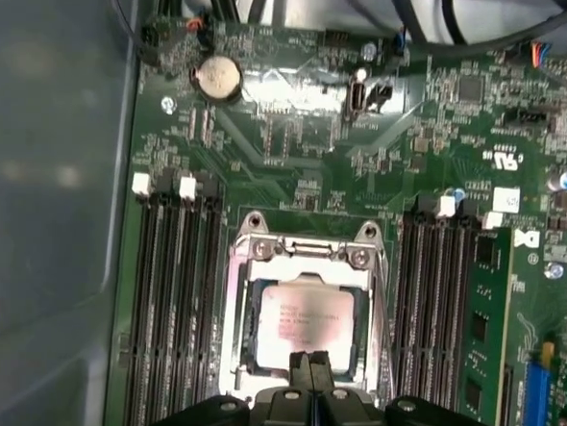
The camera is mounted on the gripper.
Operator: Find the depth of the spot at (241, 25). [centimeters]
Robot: It's about 18.6 centimeters away.
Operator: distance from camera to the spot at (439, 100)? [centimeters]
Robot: Close to 18.7 centimeters.
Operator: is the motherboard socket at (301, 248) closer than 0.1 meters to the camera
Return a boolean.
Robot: false
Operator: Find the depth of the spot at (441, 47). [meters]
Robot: The spot at (441, 47) sits about 0.175 meters away.
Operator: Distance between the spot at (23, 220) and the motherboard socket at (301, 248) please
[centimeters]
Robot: 10.9 centimeters or so.
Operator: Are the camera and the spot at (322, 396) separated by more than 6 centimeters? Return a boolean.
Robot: true
